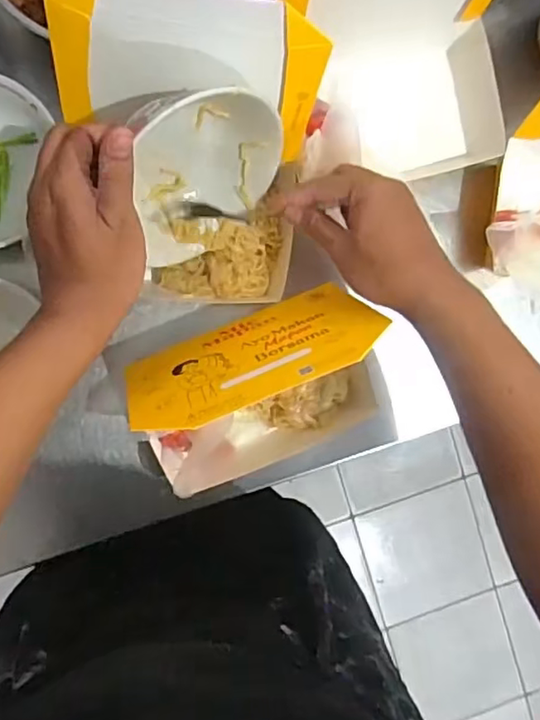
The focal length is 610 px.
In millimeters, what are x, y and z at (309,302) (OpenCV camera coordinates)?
(34, -50, 528)

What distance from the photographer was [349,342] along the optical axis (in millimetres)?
436

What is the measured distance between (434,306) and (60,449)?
0.369 m

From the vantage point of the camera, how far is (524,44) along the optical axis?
1.986 ft

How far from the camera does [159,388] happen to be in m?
0.465

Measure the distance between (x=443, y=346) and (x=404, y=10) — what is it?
305 mm

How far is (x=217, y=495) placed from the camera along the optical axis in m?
0.592

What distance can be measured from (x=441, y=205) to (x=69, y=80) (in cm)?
37.8

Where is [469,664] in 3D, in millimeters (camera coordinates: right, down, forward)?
(468, 714, 1477)

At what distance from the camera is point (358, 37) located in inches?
21.13

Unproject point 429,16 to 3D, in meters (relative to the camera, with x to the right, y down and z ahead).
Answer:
(0.143, -0.308, 0.540)

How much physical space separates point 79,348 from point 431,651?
4.677 feet

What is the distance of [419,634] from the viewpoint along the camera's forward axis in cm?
154.4

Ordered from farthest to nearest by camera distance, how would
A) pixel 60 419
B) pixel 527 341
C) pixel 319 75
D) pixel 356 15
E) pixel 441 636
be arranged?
pixel 441 636
pixel 527 341
pixel 60 419
pixel 356 15
pixel 319 75

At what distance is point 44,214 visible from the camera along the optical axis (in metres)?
0.406

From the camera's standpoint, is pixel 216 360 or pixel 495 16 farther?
pixel 495 16

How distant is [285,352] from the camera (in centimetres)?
45.4

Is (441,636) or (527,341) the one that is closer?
(527,341)

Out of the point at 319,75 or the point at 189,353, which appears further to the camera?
the point at 189,353

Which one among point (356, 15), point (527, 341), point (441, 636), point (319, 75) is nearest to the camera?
point (319, 75)

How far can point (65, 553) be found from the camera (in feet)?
1.893

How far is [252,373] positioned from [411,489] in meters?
1.139

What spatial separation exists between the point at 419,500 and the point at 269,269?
1.066 meters
